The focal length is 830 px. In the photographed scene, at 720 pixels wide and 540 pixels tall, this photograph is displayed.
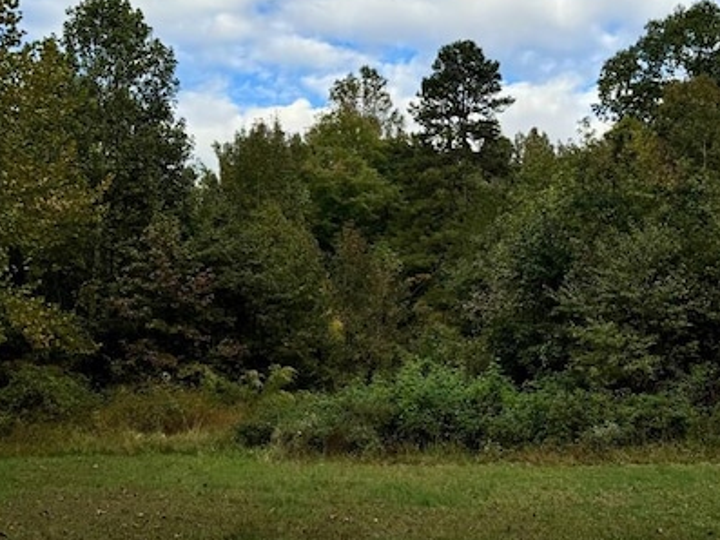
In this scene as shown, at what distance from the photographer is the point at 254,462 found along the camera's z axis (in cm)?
1189

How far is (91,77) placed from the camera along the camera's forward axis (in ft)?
78.3

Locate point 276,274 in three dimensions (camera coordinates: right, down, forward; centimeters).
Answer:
(-225, 13, 2285)

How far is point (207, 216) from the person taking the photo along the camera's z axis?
2506 centimetres

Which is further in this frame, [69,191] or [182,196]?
[182,196]

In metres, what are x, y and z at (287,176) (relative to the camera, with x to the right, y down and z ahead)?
(-2.93, -3.82, 34.34)

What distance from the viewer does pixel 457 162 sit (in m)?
37.7

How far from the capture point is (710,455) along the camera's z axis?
1124cm

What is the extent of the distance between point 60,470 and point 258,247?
487 inches

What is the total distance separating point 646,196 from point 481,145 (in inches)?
865

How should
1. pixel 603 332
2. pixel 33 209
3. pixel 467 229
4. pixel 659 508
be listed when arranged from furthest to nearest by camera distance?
pixel 467 229 > pixel 33 209 > pixel 603 332 > pixel 659 508

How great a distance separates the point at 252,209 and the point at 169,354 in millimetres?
10043

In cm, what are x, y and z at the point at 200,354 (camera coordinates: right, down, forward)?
(-408, 218, 2163)

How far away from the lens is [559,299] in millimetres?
15438

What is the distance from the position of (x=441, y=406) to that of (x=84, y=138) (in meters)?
14.2

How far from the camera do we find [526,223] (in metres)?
18.5

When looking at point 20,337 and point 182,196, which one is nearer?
point 20,337

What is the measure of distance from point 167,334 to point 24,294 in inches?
184

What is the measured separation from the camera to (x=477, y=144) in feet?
128

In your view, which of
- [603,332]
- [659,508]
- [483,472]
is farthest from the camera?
[603,332]

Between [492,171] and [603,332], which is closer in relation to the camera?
[603,332]

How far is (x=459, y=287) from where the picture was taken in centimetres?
2739

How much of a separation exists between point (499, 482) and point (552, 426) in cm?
340
